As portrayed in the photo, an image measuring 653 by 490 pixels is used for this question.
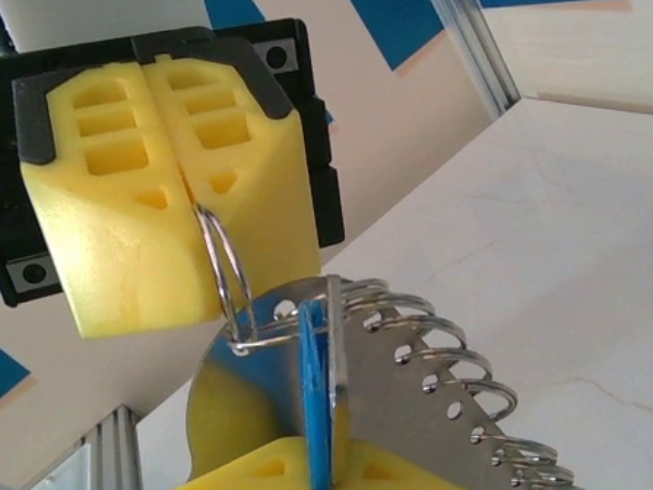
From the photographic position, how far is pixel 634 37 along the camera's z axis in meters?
0.60

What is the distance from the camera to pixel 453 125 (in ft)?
2.87

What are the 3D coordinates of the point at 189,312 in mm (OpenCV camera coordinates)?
(-22, 11, 92)

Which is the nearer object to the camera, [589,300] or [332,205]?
[332,205]

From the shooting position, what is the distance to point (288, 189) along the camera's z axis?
10.4 centimetres

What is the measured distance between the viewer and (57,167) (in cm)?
9.9

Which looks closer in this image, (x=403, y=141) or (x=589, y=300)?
(x=589, y=300)

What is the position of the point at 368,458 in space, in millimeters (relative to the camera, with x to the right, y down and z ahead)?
(6, 31, 82)

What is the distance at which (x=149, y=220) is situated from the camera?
9.0cm

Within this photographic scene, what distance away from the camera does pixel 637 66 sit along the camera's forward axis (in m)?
0.63

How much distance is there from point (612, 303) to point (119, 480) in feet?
1.93

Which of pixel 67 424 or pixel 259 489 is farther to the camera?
pixel 67 424

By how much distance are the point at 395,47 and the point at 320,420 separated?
79.6 cm

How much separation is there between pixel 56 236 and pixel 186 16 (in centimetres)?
8.3

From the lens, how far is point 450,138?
0.88 metres

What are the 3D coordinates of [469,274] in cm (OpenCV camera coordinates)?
(15.1, 3.1, 60.6)

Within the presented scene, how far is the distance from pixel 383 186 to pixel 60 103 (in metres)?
0.76

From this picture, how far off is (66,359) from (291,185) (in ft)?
2.52

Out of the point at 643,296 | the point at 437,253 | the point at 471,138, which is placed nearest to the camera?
the point at 643,296

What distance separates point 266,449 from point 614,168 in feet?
2.00

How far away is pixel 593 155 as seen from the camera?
0.63 metres

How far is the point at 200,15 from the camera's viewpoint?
0.16m

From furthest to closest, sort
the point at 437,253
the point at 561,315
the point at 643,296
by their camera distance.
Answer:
the point at 437,253, the point at 561,315, the point at 643,296
